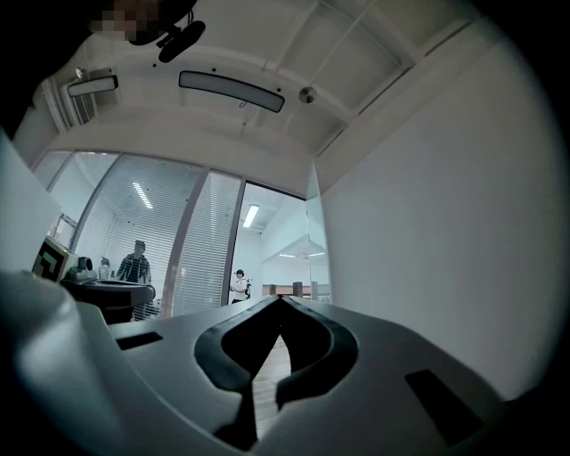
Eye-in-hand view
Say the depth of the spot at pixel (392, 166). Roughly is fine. It's 103 cm away.
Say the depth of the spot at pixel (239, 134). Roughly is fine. It's 173 cm away.
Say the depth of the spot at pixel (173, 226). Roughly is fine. It's 96 cm away.
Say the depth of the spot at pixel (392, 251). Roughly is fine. It's 96 cm away.
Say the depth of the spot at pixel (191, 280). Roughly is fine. It's 91 cm away.
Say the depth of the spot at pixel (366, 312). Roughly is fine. It's 102 cm away.
